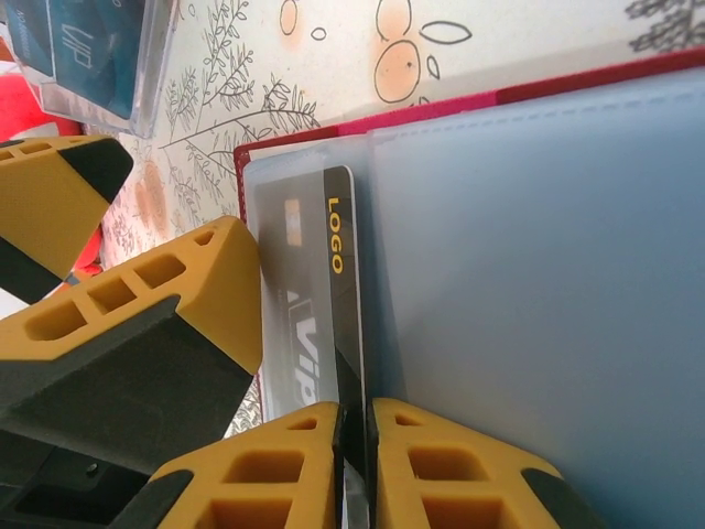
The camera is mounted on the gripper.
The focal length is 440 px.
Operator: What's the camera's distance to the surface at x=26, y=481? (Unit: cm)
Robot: Somewhere near 8.5 centimeters.
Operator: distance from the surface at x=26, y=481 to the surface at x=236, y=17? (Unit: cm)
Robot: approx 12.8 centimeters
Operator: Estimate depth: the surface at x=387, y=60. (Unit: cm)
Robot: It's roughly 8.4 centimeters from the lens.
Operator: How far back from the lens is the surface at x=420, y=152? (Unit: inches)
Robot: It's about 3.0 inches away.
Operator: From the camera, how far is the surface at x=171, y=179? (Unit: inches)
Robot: The depth is 8.7 inches.
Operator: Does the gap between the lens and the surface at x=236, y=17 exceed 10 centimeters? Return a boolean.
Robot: true
